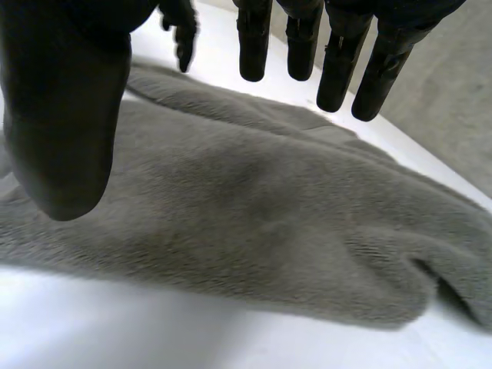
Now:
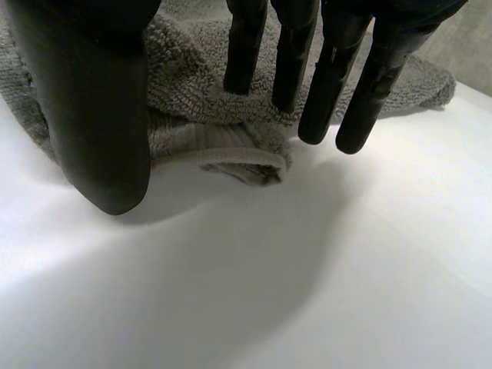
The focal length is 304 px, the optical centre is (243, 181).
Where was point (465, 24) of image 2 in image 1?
[424, 100]
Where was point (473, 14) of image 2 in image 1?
[430, 94]
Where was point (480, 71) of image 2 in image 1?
[431, 137]
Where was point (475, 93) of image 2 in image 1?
[424, 154]
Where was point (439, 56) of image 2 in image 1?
[403, 119]
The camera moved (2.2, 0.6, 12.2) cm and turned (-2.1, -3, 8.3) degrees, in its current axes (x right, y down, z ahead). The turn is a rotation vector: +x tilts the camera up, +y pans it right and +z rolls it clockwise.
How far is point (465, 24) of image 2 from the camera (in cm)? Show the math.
In image 1: (424, 100)
Lens distortion: small
Corrected for the turn = (424, 100) rotated by (2.1, 3, -8.3) degrees = (433, 57)
Parallax in y = 57 − 24 = 33 px
Pixels from centre = 57 − 181 = -124 px
Depth = (focal length × move down − pixels from centre × move ahead) ÷ parallax = (304 × 0.6 − (-124) × 12.2) ÷ 33 = (182.4 − (-1512.8)) ÷ 33 = 1695.2 ÷ 33 = 51.4 cm
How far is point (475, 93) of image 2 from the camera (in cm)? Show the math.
In image 1: (424, 154)
Lens distortion: small
Corrected for the turn = (424, 154) rotated by (2.1, 3, -8.3) degrees = (440, 114)
Parallax in x = 440 − 475 = -35 px
Pixels from centre = 440 − 243 = 197 px
Depth = (focal length × move right − pixels from centre × move ahead) ÷ parallax = (304 × 2.2 − 197 × 12.2) ÷ (-35) = (668.8 − 2403.4) ÷ (-35) = -1734.6 ÷ (-35) = 49.6 cm
